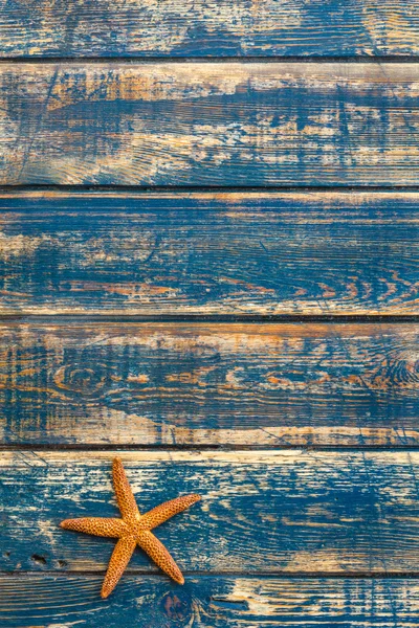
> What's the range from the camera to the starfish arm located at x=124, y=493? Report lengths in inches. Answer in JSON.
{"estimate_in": 26.1}
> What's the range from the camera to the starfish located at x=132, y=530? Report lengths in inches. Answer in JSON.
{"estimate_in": 25.9}
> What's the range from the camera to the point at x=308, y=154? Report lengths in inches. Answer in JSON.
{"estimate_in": 27.4}
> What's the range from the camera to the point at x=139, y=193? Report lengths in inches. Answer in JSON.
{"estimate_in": 27.3}
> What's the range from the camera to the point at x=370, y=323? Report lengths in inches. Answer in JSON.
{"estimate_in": 26.9}
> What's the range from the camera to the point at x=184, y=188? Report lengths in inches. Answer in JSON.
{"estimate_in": 27.3}
